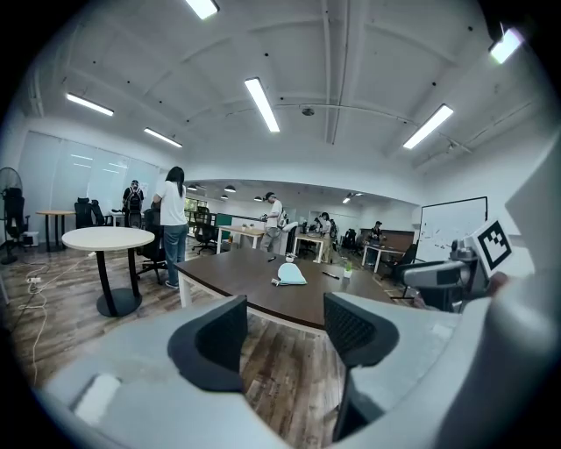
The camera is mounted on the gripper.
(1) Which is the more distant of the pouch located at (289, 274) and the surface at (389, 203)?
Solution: the surface at (389, 203)
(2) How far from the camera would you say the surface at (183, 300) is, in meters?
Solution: ~0.636 meters
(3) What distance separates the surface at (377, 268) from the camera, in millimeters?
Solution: ~3448 millimeters
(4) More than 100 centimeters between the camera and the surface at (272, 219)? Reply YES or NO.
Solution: YES
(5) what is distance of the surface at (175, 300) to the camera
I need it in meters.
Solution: ~1.164 meters
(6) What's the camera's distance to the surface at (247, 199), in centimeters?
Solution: ~519.8 centimeters
